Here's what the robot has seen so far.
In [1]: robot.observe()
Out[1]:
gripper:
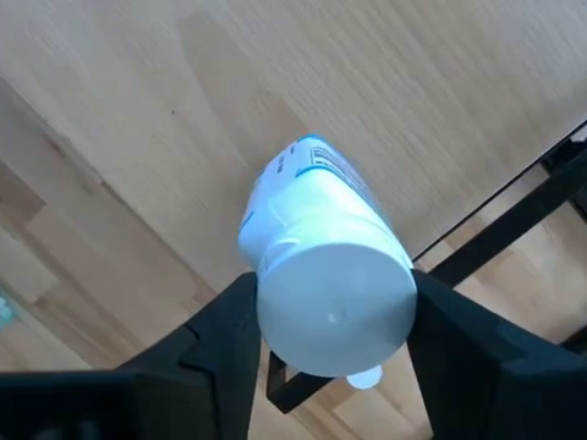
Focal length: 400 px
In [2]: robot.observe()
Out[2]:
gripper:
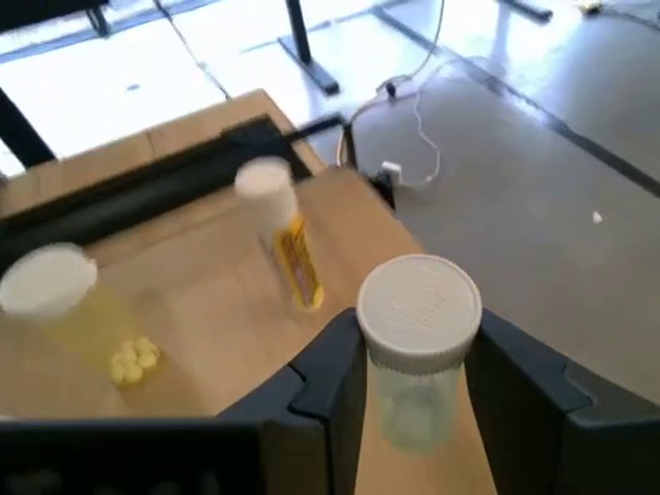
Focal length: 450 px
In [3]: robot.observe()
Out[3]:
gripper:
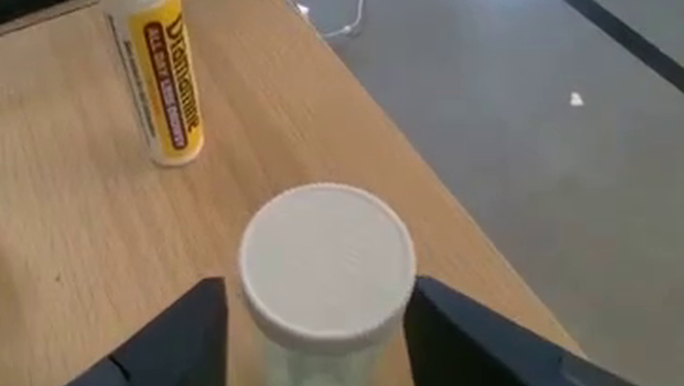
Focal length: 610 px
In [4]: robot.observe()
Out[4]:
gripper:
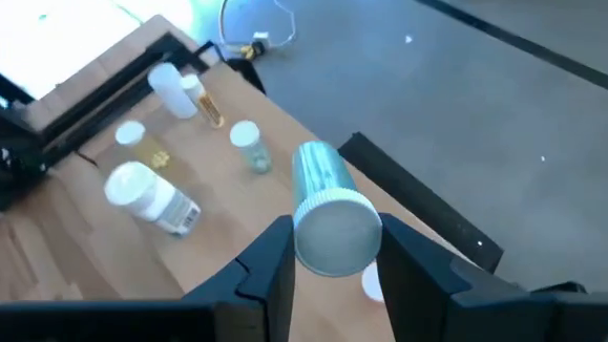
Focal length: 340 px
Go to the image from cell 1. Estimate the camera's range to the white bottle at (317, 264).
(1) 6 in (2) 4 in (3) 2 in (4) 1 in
(2) 4 in
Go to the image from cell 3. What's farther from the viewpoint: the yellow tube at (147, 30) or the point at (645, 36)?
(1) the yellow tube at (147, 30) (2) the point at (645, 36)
(2) the point at (645, 36)
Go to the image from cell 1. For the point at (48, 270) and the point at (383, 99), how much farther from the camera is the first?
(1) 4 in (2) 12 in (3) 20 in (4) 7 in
(4) 7 in
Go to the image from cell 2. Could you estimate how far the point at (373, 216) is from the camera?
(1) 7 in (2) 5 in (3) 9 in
(3) 9 in
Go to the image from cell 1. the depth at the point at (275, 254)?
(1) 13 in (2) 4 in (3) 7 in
(2) 4 in
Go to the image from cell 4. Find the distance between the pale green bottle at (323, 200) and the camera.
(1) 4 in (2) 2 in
(1) 4 in
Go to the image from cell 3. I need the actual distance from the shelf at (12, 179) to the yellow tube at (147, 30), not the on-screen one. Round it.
3 in
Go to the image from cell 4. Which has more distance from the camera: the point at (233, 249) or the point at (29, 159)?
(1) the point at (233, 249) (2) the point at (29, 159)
(2) the point at (29, 159)
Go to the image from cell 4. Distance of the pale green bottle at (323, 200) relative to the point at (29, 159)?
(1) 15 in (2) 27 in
(2) 27 in
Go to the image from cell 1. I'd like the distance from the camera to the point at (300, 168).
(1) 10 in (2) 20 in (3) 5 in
(3) 5 in
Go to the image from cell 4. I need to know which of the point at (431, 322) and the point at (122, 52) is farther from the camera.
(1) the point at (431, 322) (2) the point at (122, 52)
(2) the point at (122, 52)
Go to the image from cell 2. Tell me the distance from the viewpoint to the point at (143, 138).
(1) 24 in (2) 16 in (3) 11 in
(1) 24 in
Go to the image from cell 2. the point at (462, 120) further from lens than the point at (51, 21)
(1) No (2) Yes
(2) Yes
